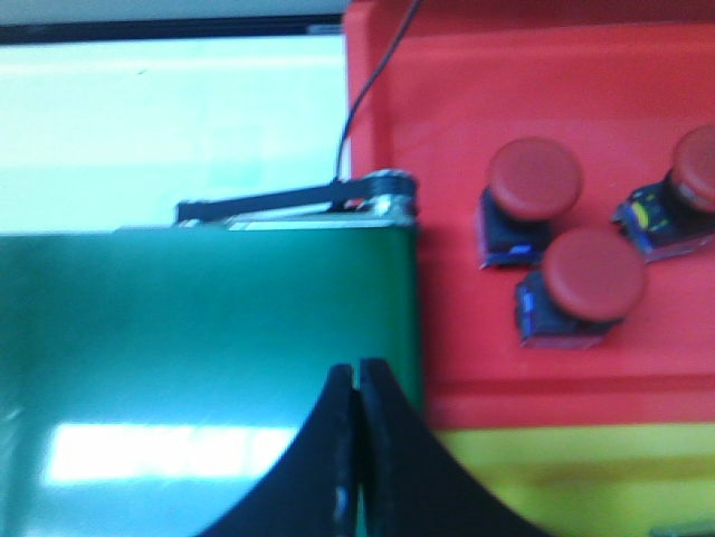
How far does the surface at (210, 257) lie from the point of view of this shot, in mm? 229 mm
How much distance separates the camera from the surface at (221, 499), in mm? 198 mm
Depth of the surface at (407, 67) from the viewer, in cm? 34.3 cm
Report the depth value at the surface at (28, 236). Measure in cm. 23.5 cm
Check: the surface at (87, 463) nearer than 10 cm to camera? no
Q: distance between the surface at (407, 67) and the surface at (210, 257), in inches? 7.4 in
